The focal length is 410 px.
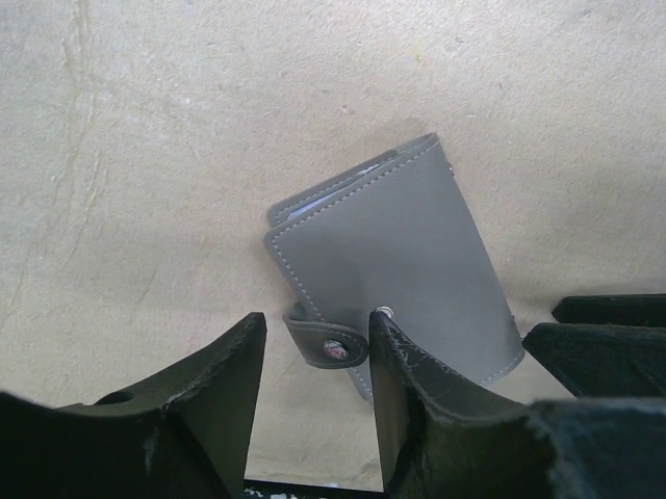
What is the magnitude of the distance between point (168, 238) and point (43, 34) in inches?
3.27

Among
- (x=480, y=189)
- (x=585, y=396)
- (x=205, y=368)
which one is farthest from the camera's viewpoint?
(x=480, y=189)

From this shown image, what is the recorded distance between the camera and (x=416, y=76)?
15.7 centimetres

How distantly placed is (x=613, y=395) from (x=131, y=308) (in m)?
0.191

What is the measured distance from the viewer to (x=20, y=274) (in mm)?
166

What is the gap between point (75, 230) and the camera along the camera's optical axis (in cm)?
16.2

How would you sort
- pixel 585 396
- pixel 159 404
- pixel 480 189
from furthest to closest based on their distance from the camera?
pixel 480 189
pixel 585 396
pixel 159 404

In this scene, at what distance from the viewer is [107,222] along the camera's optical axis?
0.163 metres

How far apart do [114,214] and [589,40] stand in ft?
0.662

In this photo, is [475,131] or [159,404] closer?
[159,404]

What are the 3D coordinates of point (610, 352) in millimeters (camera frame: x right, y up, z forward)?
(95, -35, 139)

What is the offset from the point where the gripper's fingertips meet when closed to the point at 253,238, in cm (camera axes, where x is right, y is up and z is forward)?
(-2.7, 3.1, 2.1)

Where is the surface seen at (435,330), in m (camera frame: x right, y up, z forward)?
(0.040, -0.032, 0.166)

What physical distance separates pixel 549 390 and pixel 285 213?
0.161m

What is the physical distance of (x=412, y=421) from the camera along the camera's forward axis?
0.209 ft

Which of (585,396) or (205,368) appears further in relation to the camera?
(585,396)

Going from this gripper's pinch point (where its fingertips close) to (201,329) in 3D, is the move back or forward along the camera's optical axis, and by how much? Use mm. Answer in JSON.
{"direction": "forward", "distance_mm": 31}

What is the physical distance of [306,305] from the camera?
0.526ft

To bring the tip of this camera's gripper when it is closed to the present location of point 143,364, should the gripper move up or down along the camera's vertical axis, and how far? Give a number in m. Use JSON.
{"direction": "down", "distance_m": 0.025}

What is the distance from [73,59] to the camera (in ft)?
0.476

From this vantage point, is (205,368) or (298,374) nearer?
(205,368)

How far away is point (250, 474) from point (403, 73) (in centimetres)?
20.1

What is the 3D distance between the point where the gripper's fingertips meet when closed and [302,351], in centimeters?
2.9

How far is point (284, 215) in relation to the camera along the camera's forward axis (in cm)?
16.5

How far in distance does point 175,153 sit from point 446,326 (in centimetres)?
12.9

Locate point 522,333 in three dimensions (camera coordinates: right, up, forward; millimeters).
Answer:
(89, -39, 194)

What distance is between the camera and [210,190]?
0.163 meters
